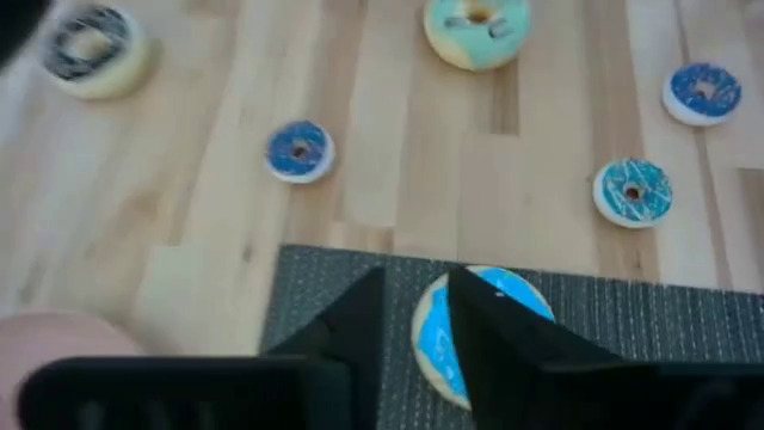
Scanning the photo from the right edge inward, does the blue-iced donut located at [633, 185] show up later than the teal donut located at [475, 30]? No.
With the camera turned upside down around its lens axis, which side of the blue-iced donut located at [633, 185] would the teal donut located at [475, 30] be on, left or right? Right.
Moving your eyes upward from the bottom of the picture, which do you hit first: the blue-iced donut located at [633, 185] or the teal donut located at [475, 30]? The blue-iced donut.
